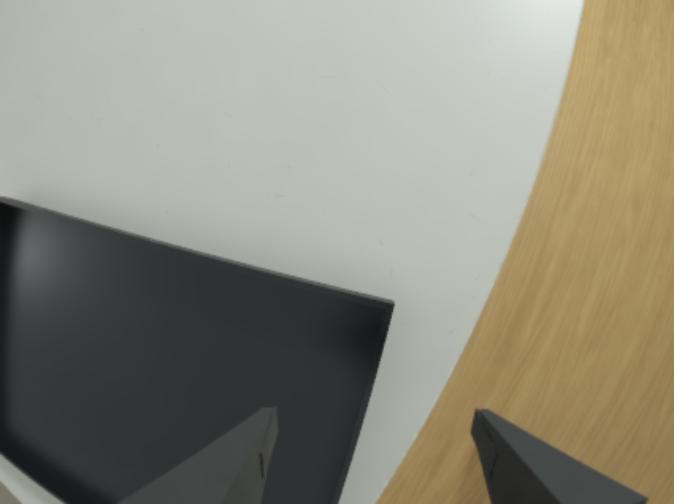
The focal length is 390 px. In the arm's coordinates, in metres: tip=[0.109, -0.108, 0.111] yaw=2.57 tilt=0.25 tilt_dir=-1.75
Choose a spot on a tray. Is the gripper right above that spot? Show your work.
Tray: pixel (167, 366)
Where the gripper would land: (381, 358)
Offset right in the image ≈ -0.128 m
Offset up in the image ≈ -0.016 m
Image right, in the arm's axes = (cos(yaw), sin(yaw)) = (cos(2.57), sin(2.57)) = (-0.841, 0.541)
Image up, in the arm's axes = (-sin(yaw), cos(yaw)) = (-0.541, -0.841)
Move = offset right × image right + offset up × image up = -0.128 × (-0.841, 0.541) + (-0.016) × (-0.541, -0.841) = (0.116, -0.056) m
Target = tip + move = (0.109, -0.108) + (0.116, -0.056) = (0.225, -0.164) m
Distance to move = √(0.116² + (-0.056)²) = 0.129 m
Lined up (within 0.02 m)? 0.129 ≥ 0.02, so no
